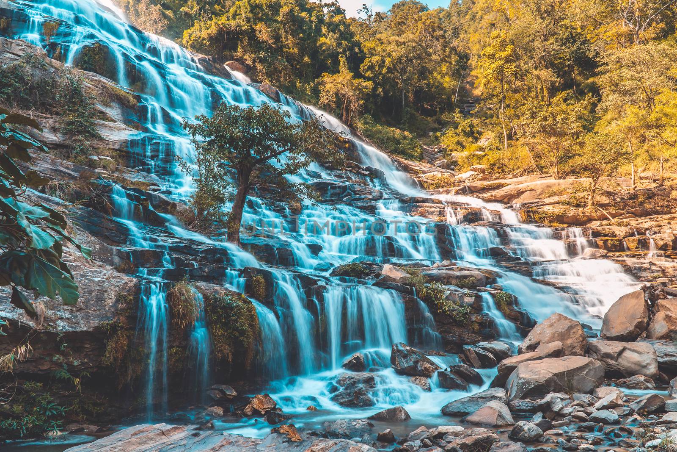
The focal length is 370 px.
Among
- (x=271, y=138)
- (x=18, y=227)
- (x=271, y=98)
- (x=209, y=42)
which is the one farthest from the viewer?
(x=209, y=42)

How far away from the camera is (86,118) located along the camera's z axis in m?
15.0

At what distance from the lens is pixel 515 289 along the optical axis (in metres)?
13.0

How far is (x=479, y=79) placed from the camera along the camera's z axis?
134 feet

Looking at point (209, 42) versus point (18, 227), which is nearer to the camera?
point (18, 227)

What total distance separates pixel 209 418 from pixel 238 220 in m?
6.83

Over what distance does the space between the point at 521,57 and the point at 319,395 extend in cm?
3879

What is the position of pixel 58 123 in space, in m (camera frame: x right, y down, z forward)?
(-10.90, -3.97, 14.23)

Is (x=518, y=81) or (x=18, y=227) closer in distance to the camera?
(x=18, y=227)

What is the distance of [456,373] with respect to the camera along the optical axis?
7785 mm

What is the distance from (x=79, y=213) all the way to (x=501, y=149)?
102 ft

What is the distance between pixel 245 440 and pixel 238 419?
141 centimetres

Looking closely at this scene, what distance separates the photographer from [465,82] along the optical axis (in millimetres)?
52375

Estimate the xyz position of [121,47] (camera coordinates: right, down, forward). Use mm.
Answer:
(-13799, -11363, 23250)

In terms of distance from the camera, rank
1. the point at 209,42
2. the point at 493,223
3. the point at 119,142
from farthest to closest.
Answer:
1. the point at 209,42
2. the point at 493,223
3. the point at 119,142

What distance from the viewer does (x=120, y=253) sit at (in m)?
8.50

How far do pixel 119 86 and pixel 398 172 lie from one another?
20.1m

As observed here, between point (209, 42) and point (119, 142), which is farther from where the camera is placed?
point (209, 42)

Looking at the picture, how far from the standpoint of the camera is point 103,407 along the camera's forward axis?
18.5 ft

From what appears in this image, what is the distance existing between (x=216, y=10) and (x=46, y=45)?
23.1 m

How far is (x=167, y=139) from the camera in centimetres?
1764

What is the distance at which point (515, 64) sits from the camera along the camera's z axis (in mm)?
32469

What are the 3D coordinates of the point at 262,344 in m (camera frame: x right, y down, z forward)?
(-1.59, 2.47, 7.65)
